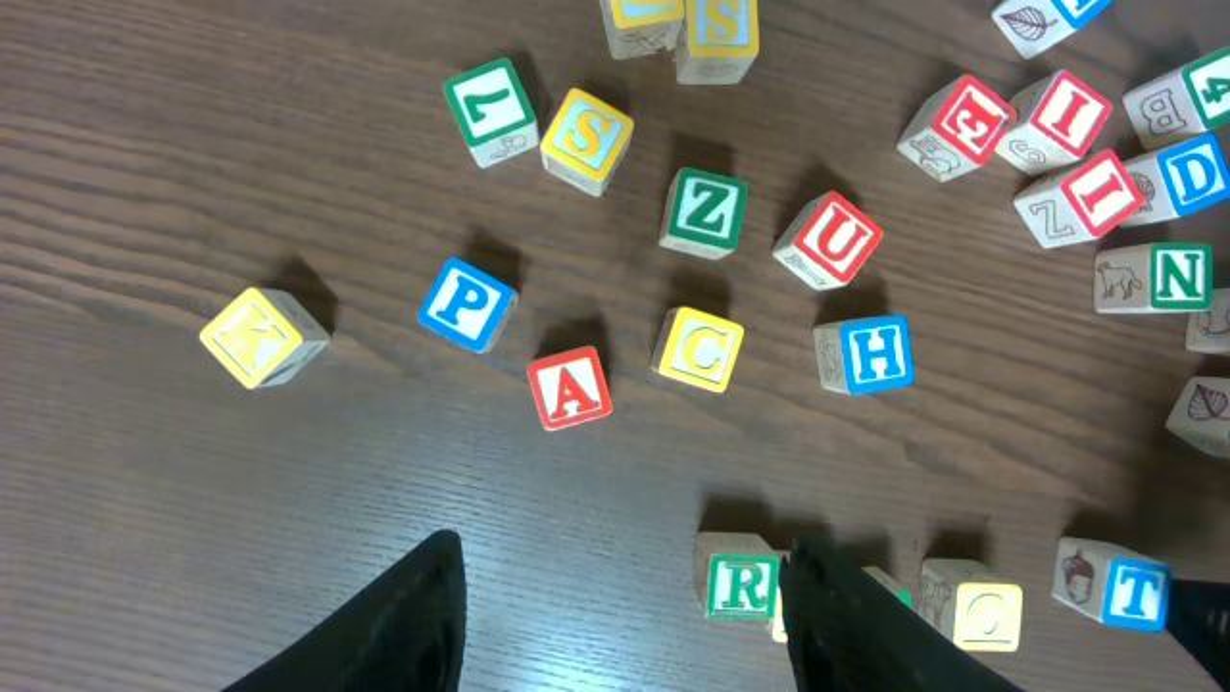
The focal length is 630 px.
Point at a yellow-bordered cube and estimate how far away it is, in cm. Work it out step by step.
Pixel: (262, 337)
Edge pixels: (229, 370), (298, 306)
Size in pixels = √((298 − 229)² + (370 − 306)²) = 94 px
True size ≈ 3.6 cm
Depth = focal length × true size / size in pixels = 630 × 3.6 / 94 = 24.1 cm
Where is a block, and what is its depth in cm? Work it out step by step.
Pixel: (485, 93)
Edge pixels: (460, 127), (525, 98)
Size in pixels = √((525 − 460)² + (127 − 98)²) = 71 px
True size ≈ 2.9 cm
Depth = focal length × true size / size in pixels = 630 × 2.9 / 71 = 25.7 cm
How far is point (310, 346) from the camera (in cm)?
26.3
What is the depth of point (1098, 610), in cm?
27.9
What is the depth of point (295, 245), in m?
0.277
